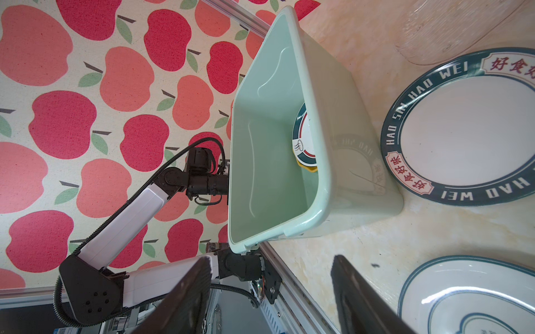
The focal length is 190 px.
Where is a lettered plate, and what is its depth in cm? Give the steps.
Location: (457, 135)
Edge pixels: (457, 57), (457, 205)
Span in the image = 205 - 57 = 148 px
Real span ≈ 17.8 cm
Depth = focal length × real span / span in the image = 190 × 17.8 / 148 = 22.9 cm
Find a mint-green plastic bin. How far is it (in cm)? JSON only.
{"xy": [348, 194], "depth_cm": 19.1}
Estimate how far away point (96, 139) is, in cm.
58.6
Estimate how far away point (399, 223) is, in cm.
27.8
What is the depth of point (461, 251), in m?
0.218
